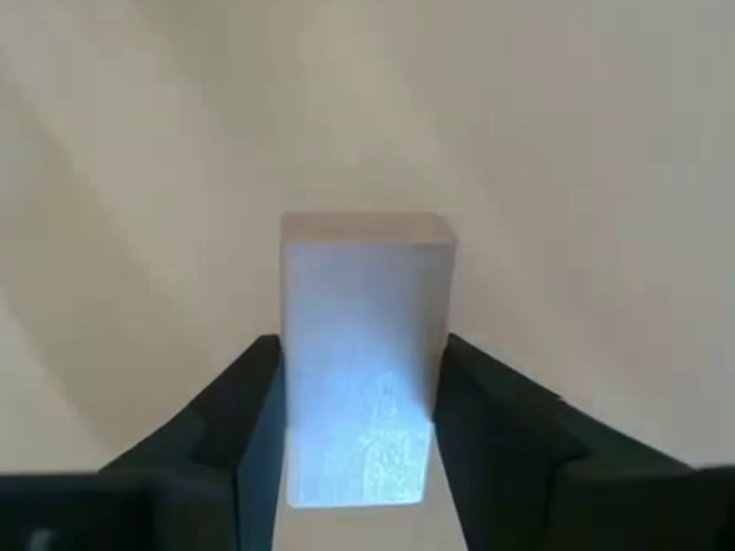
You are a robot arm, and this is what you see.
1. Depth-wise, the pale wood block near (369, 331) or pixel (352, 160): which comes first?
the pale wood block near (369, 331)
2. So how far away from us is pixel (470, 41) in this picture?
144 millimeters
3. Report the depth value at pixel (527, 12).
143 millimeters
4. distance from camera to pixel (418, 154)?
148 millimeters
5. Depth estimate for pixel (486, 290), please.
151 millimeters
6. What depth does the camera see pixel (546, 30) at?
143 millimeters
